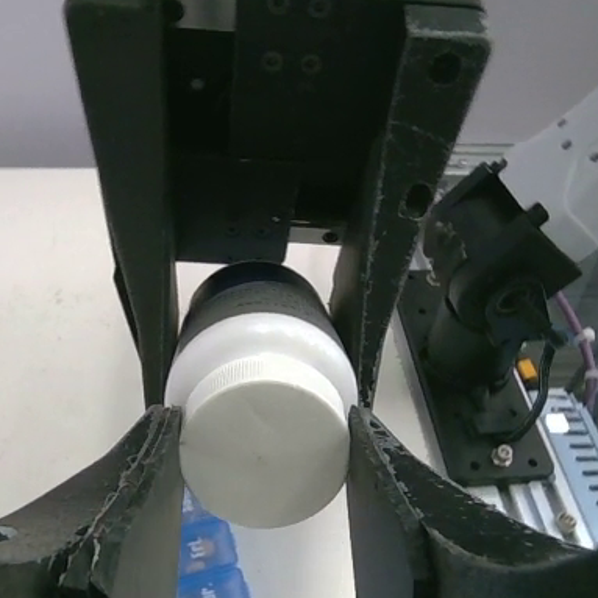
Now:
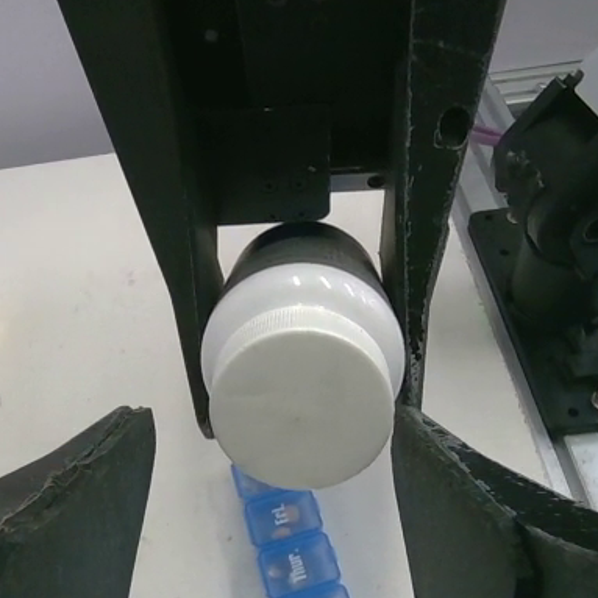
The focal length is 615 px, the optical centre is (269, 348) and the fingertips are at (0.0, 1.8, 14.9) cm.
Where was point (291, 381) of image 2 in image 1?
[256, 421]
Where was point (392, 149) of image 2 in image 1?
[360, 213]
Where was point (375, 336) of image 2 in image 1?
[338, 388]
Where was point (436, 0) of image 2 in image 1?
[416, 91]
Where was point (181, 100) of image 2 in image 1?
[164, 144]
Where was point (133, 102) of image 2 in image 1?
[122, 141]
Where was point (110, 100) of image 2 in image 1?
[104, 133]
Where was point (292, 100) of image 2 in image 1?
[264, 157]
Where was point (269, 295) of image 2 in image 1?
[244, 343]
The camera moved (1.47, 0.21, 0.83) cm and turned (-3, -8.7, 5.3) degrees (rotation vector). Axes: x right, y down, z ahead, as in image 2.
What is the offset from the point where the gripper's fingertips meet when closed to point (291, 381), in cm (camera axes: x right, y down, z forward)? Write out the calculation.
Same point in image 1: (256, 421)
Lens distortion: small
Without the rotation = (256, 421) rotated by (3, 8.7, -5.3) degrees = (355, 386)
Parallax in x = 355 - 291 = 64 px
Pixels from centre = 355 - 269 = 86 px
Depth = (focal length * move right - pixels from centre * move ahead) / parallax = (615 * 1.47 - 86 * 0.83) / 64 = (904.05 - 71.38) / 64 = 832.67 / 64 = 13.0 cm
Right of the camera = (x - centre x) * depth / focal length = (291 - 269) * 13.0 / 615 = 0.5 cm
Down from the camera = (y - centre y) * depth / focal length = (381 - 348) * 13.0 / 615 = 0.7 cm
Offset = (right, down, depth) - fingertips = (0.5, 0.7, 13.0) - (0.0, 1.8, 14.9) = (0.5, -1.1, -1.9) cm
Would closing now pinch that exact spot? no
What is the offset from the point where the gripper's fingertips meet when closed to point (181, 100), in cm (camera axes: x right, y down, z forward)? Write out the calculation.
Same point in image 1: (164, 144)
Lens distortion: small
Without the rotation = (164, 144) rotated by (3, 8.7, -5.3) degrees = (237, 118)
Parallax in x = 237 - 181 = 56 px
Pixels from centre = 237 - 269 = -32 px
Depth = (focal length * move right - pixels from centre * move ahead) / parallax = (615 * 1.47 - (-32) * 0.83) / 56 = (904.05 - (-26.56)) / 56 = 930.61 / 56 = 16.6 cm
Right of the camera = (x - centre x) * depth / focal length = (181 - 269) * 16.6 / 615 = -2.4 cm
Down from the camera = (y - centre y) * depth / focal length = (100 - 348) * 16.6 / 615 = -6.7 cm
Offset = (right, down, depth) - fingertips = (-2.4, -6.7, 16.6) - (0.0, 1.8, 14.9) = (-2.4, -8.5, 1.7) cm
Would closing now pinch that exact spot? no
